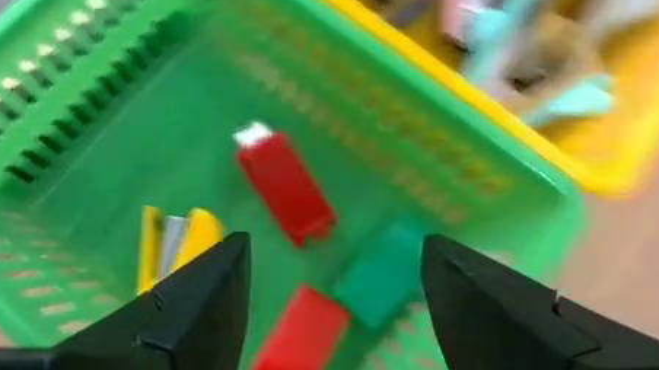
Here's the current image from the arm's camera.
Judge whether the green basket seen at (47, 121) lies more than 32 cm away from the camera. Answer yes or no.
No.
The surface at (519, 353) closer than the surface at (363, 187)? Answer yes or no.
Yes.
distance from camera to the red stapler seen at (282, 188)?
Depth: 15.6 cm.
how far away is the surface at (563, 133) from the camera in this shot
16.5 cm, roughly.
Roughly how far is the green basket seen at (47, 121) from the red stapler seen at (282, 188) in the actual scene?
The distance is about 7.9 cm.
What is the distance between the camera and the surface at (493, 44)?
About 16.2 cm.
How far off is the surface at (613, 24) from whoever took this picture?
Approximately 17.4 cm.
